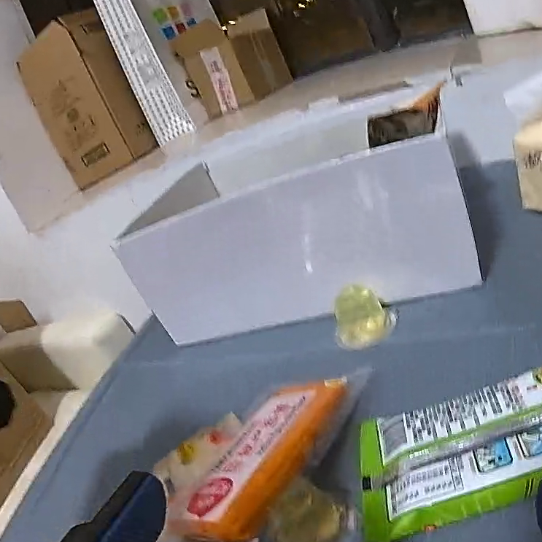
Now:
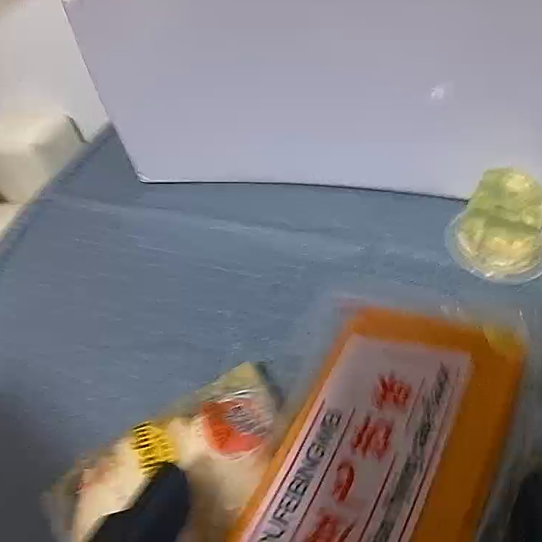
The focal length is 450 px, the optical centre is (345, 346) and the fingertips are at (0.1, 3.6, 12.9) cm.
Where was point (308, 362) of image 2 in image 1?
[255, 409]
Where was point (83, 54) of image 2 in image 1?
[127, 272]
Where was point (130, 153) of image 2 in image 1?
[167, 330]
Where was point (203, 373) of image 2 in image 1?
[210, 422]
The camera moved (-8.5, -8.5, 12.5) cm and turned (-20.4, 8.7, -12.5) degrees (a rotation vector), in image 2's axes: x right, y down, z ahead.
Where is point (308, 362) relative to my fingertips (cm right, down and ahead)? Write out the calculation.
Match in image 1: (255, 409)
Lens distortion: small
With the camera's turn undone = (255, 409) rotated by (20.4, -8.7, 12.5) degrees = (184, 216)
Shift in y = 216 - 362 = -146 px
Pixels from centre = 216 - 346 = -130 px
Depth = (focal length * move down - pixels from centre * move ahead) / shift = (450 * (-8.5) - (-130) * 12.5) / (-146) = (-3825 - (-1625)) / (-146) = -2200 / (-146) = 15.1 cm
Right of the camera = (x - centre x) * depth / focal length = (308 - 345) * 15.1 / 450 = -1.2 cm
Down from the camera = (y - centre y) * depth / focal length = (362 - 346) * 15.1 / 450 = 0.5 cm
Offset = (right, down, depth) - fingertips = (-1.2, 0.5, 15.1) - (0.1, 3.6, 12.9) = (-1.3, -3.1, 2.2) cm
Between the fingers? no
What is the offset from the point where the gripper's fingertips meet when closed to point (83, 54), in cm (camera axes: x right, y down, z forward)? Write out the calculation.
Match in image 1: (127, 272)
Lens distortion: too large to triangulate
Depth by eye ~ 14.9 cm
Right of the camera ~ -12.1 cm
Down from the camera ~ -13.6 cm
Offset = (right, down, depth) - fingertips = (-12.1, -13.6, 14.9) - (0.1, 3.6, 12.9) = (-12.2, -17.2, 2.0) cm
Between the fingers? no
